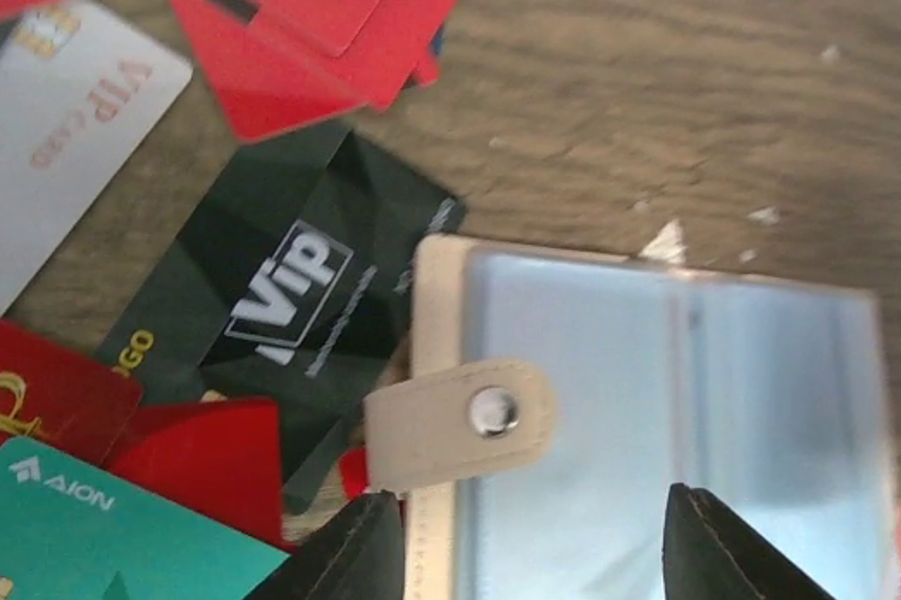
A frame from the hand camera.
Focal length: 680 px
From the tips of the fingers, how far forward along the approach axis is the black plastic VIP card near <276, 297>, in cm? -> 6.5 cm
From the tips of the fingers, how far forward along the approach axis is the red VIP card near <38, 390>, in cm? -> 3.7 cm
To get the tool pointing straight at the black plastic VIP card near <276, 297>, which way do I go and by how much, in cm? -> 5.8 cm left and 0.5 cm up
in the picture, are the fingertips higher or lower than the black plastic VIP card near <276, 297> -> lower
